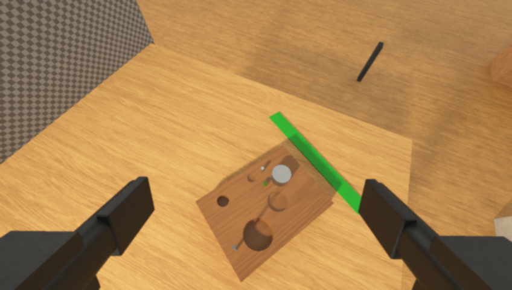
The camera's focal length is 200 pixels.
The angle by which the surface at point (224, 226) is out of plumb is 90 deg.
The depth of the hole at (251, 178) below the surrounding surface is 0.4 cm.
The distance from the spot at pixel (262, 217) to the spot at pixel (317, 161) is 18.1 cm.
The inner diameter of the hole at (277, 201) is 3.6 cm.
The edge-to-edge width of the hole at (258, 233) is 5.0 cm.
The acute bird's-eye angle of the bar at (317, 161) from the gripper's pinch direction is 54 deg.
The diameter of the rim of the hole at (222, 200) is 2.1 cm.
